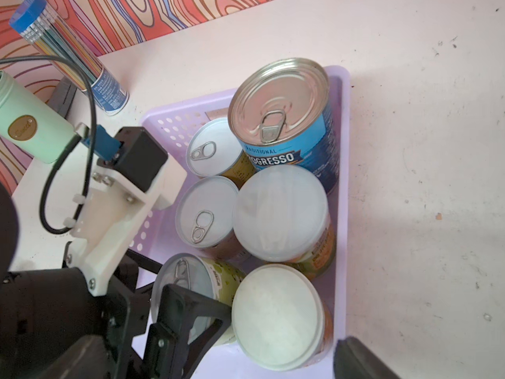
4 inches wide hole, the white-topped can at pixel x=279, y=319 pass or not
yes
Calculate the distance from the wide blue-labelled can at pixel x=283, y=100 to the white-topped can at pixel x=279, y=319. I need it in inches.
~6.4 inches
What is the distance between the camera and the wide blue-labelled can at pixel x=283, y=100 in inches?
~8.9 inches
